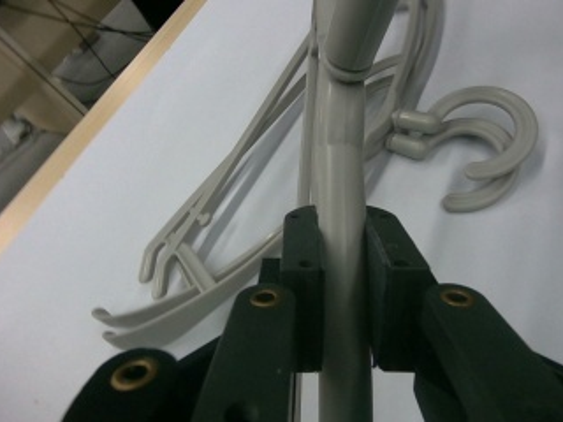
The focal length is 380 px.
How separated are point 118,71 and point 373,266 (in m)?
2.204

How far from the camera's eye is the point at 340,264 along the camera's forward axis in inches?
3.56

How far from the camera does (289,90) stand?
1.064 feet

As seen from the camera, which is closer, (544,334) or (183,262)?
(544,334)

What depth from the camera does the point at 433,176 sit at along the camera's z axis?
0.783 ft

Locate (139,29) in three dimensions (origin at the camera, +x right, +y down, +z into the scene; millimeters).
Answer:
(-635, -822, 1756)

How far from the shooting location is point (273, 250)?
0.814 feet

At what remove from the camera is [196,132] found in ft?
1.191

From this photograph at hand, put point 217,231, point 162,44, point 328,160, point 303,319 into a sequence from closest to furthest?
point 303,319 < point 328,160 < point 217,231 < point 162,44

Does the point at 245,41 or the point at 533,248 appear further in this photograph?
the point at 245,41

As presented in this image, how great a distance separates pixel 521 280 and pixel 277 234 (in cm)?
14.2

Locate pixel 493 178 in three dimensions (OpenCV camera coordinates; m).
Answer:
(0.125, -0.019, 0.216)

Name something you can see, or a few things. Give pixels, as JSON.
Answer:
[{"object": "grey plastic hanger", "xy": [338, 166]}]

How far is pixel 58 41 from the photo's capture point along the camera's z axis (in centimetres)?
148.0

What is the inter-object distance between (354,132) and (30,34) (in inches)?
67.07

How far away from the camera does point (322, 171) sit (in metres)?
0.104

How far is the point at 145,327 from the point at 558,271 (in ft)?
0.769

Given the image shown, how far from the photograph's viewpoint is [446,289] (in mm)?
70
